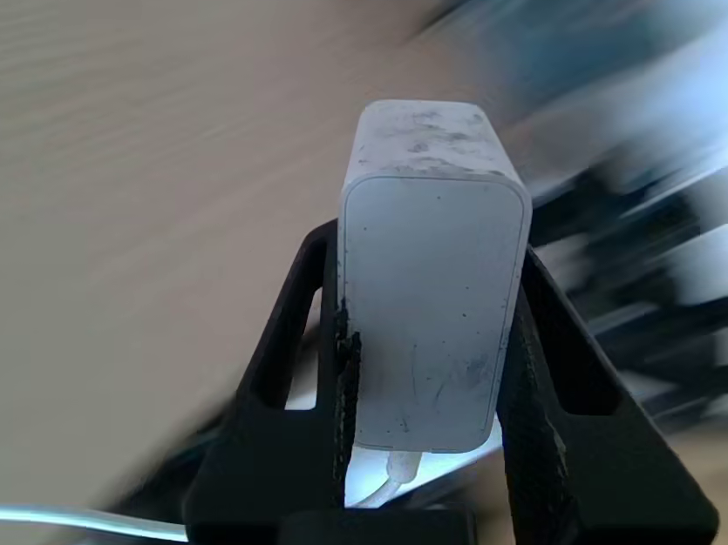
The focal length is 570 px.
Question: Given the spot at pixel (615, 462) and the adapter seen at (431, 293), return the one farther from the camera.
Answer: the adapter seen at (431, 293)

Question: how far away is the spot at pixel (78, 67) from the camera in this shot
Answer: ~399 mm

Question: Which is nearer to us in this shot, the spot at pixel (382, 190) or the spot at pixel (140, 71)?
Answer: the spot at pixel (382, 190)

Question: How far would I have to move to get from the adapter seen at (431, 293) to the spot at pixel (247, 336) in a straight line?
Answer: ~394 mm

